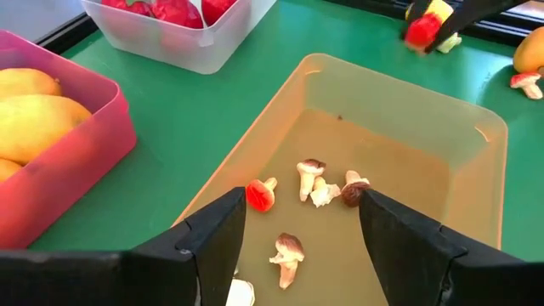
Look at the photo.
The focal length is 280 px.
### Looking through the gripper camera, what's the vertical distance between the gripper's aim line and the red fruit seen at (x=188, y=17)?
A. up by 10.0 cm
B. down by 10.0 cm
A

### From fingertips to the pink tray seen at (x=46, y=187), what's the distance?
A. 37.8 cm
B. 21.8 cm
B

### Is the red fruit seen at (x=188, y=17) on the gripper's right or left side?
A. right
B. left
B

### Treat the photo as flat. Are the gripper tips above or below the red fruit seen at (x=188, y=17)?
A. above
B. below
B

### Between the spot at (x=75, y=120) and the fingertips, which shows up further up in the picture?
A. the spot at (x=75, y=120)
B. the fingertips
A

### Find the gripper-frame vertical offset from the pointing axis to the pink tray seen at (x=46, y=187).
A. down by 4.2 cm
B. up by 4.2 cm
A

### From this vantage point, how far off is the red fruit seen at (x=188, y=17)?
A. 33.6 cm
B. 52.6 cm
A

